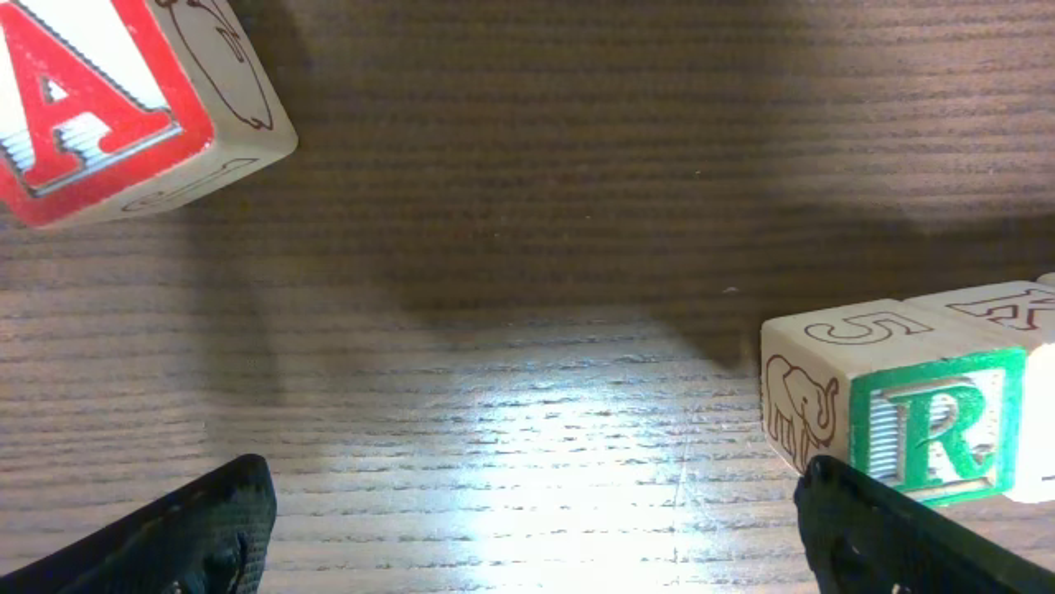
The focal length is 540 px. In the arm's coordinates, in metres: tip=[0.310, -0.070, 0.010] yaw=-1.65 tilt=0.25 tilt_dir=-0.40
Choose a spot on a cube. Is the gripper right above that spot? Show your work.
Cube: at (98, 101)
Going straight down, the gripper lands at: (519, 433)
Offset right in the picture ≈ -0.055 m
Offset up in the picture ≈ 0.063 m
Picture right, in the arm's axes = (cos(yaw), sin(yaw)) = (cos(-1.65), sin(-1.65)) = (-0.079, -0.997)
Picture up, in the arm's axes = (-sin(yaw), cos(yaw)) = (0.997, -0.079)
Move = offset right * picture right + offset up * picture up = -0.055 * (-0.079, -0.997) + 0.063 * (0.997, -0.079) = (0.067, 0.050) m
Goal = tip + move = (0.310, -0.070) + (0.067, 0.050) = (0.377, -0.020) m
Distance to move = sqrt(0.067^2 + 0.050^2) = 0.084 m
Lined up (within 0.02 m)? 0.084 >= 0.02, so no
